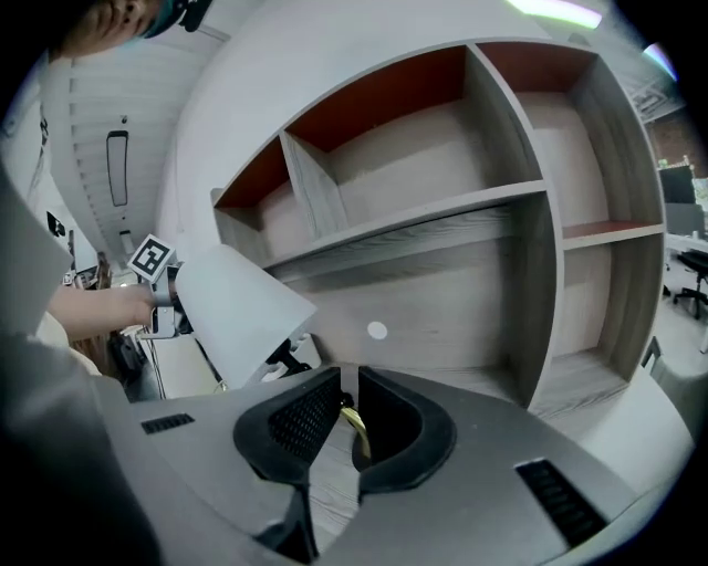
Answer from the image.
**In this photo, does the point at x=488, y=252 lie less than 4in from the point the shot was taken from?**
no

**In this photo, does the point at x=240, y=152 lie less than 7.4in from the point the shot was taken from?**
no

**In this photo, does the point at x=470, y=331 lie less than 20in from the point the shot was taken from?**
yes

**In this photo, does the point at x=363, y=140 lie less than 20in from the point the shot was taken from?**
yes

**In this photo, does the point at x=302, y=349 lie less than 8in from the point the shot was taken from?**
no

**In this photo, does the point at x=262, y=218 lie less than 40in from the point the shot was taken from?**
yes

